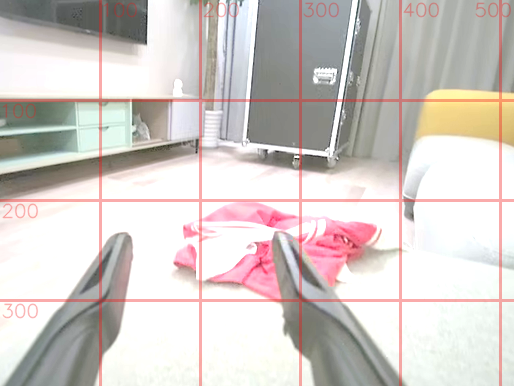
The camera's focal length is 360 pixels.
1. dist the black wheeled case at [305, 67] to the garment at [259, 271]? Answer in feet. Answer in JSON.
{"value_ft": 8.4}
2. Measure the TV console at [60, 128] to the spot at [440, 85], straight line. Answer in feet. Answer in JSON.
{"value_ft": 10.6}
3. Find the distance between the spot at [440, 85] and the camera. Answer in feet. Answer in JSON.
{"value_ft": 11.5}
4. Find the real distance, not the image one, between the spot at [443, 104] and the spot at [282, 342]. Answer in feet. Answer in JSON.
{"value_ft": 9.5}
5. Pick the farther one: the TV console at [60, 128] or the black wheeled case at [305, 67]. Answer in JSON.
{"value": "black wheeled case"}
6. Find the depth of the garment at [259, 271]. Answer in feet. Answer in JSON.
{"value_ft": 1.3}
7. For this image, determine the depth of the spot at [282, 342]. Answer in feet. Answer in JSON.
{"value_ft": 1.0}
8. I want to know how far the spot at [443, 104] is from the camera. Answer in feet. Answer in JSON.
{"value_ft": 9.1}
